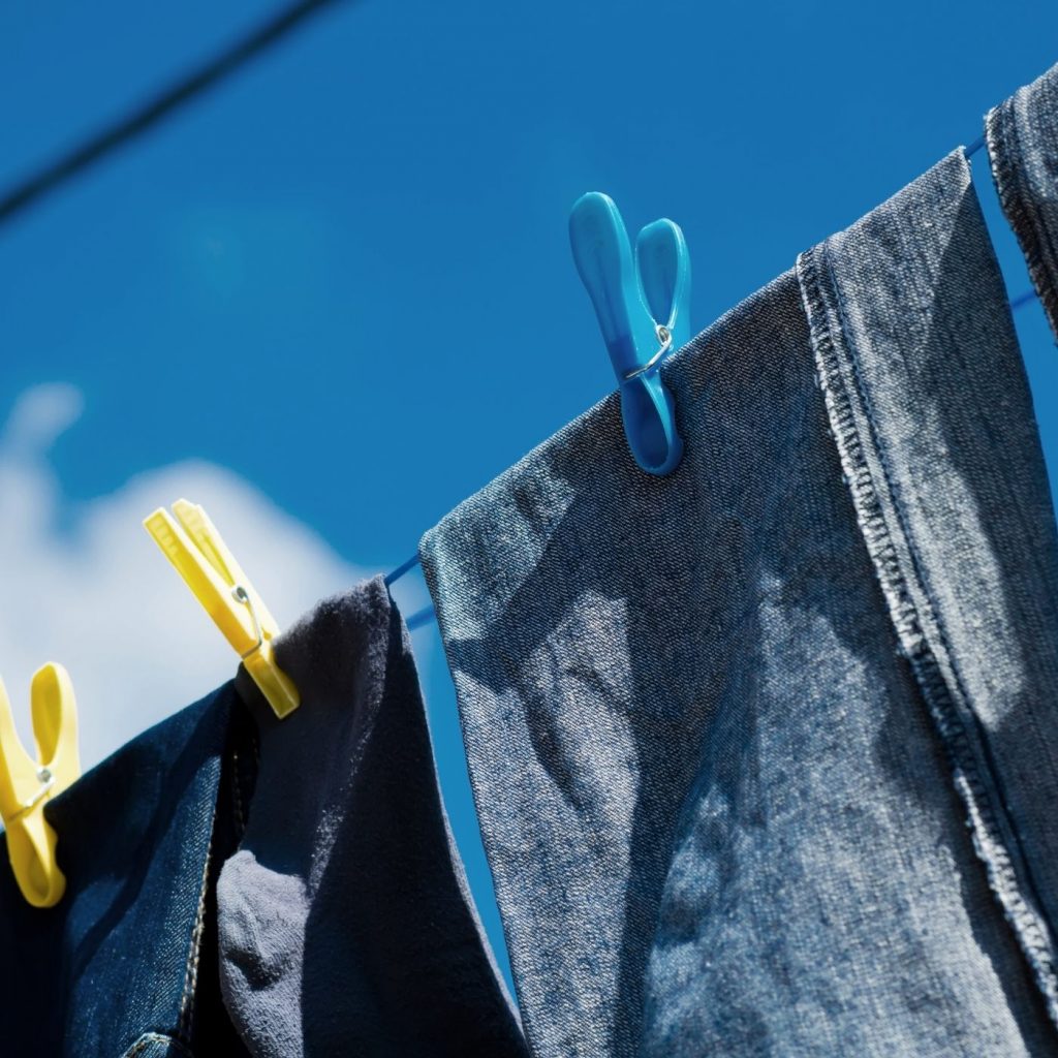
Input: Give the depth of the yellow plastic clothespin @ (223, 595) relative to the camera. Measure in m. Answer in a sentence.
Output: The yellow plastic clothespin @ (223, 595) has a depth from the camera of 0.651 m.
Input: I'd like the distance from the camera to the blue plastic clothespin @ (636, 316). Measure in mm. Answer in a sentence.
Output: Along the camera's viewing axis, the blue plastic clothespin @ (636, 316) is 564 mm out.
